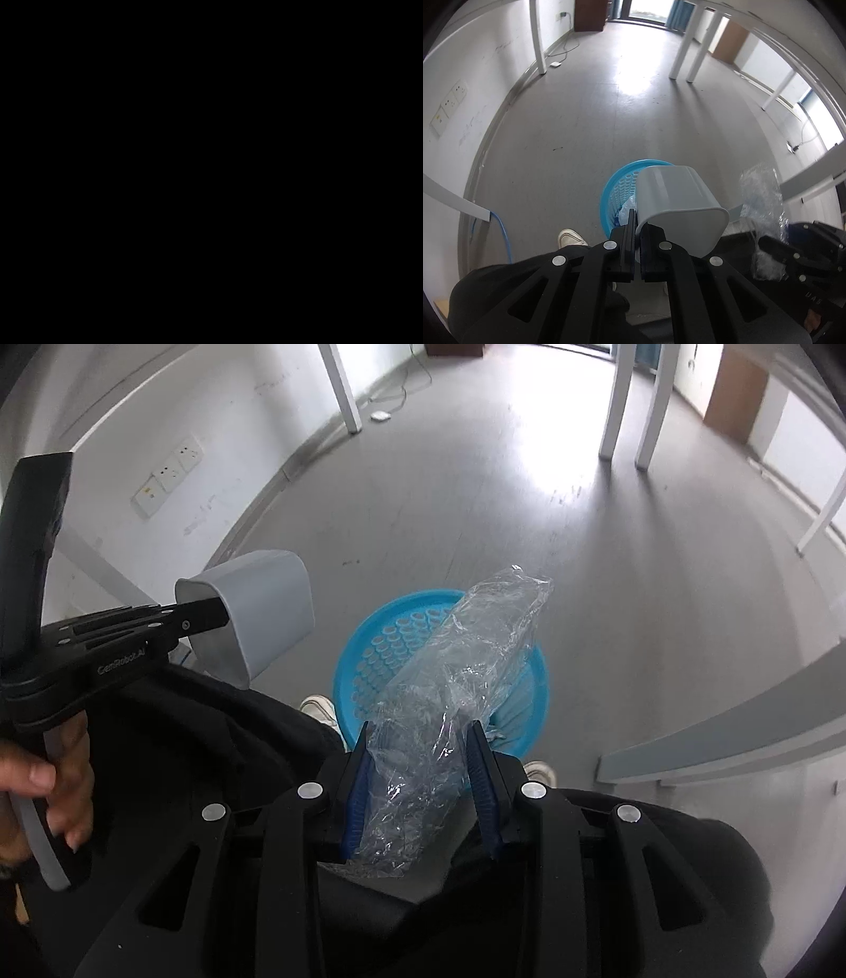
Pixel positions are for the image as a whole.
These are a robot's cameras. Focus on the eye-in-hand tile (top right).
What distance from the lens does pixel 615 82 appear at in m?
0.926

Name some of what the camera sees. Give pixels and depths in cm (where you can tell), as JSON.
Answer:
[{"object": "small white bin", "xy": [677, 201], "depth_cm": 10.1}, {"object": "blue perforated basket", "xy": [619, 185], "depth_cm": 43.0}, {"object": "white wall", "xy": [476, 88]}]

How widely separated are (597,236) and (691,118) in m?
0.803

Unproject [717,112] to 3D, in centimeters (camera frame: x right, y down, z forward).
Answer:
(55.8, -44.0, 97.7)

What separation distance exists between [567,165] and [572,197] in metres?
0.146

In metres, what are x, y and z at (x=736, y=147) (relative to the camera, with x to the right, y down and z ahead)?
(0.623, -0.170, 0.864)

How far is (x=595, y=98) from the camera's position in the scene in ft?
2.714

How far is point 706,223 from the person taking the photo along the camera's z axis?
10.3cm

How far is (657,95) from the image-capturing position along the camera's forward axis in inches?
36.35

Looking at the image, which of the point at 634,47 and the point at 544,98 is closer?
the point at 544,98

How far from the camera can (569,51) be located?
1075mm

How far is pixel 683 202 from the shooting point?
0.099 m

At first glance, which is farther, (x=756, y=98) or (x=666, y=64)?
(x=756, y=98)

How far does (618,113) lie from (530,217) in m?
0.647

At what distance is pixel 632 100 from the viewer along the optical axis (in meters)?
0.863

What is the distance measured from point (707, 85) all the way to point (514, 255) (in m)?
1.663

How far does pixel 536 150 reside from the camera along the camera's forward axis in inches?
24.97

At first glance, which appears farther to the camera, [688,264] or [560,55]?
[560,55]
